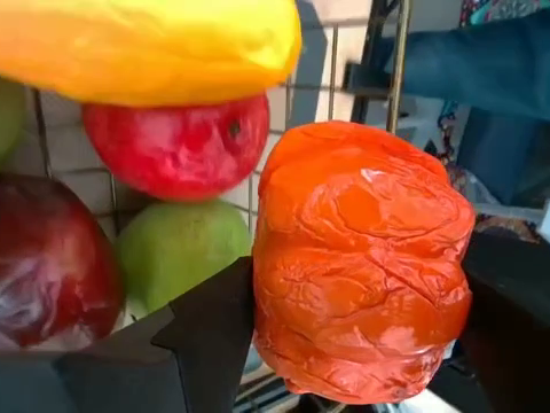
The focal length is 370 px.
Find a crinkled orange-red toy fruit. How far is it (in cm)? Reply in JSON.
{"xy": [361, 258], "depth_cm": 8.2}
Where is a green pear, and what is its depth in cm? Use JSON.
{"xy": [181, 248], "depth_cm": 16.5}
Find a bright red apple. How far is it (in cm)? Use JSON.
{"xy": [177, 145], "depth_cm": 15.0}
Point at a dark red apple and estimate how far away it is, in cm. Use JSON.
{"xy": [21, 270], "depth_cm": 12.0}
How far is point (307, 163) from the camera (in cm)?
8.9
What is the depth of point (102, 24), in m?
0.088
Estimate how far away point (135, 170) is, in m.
0.154
